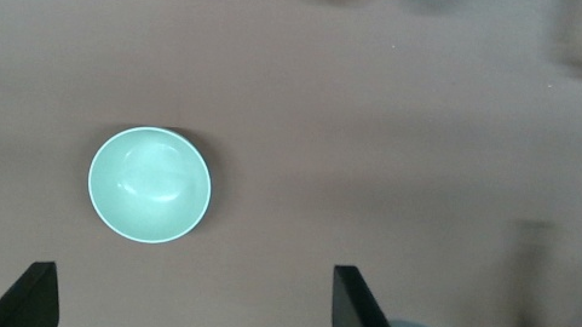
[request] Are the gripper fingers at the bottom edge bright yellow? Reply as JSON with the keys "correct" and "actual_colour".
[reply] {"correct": false, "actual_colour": "black"}
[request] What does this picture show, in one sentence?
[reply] A pale mint-green bowl sits on a plain greyish surface, with two dark gripper fingers poking in at the bottom edge.
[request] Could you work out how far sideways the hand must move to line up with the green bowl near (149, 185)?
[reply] 83 millimetres to the left
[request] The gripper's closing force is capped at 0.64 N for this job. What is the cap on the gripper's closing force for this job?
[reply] The closing force is capped at 0.64 N.
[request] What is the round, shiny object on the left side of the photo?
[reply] It is a bowl.
